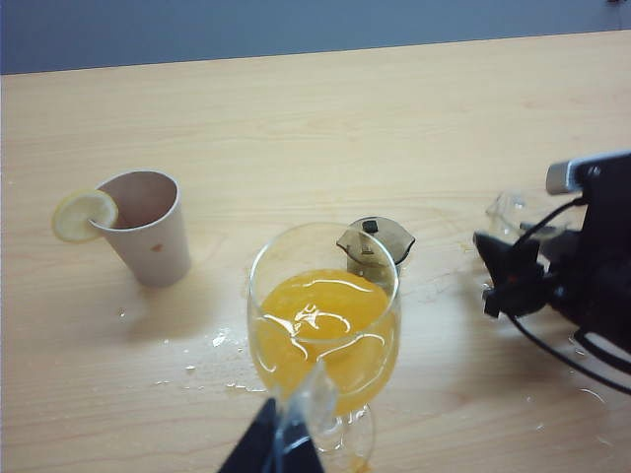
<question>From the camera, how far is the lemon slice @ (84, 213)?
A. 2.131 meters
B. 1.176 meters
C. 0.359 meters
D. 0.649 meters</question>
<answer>C</answer>
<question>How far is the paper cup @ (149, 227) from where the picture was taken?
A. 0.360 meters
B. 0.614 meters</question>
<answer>A</answer>
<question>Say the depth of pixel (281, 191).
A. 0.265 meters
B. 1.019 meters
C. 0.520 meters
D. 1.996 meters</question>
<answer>C</answer>
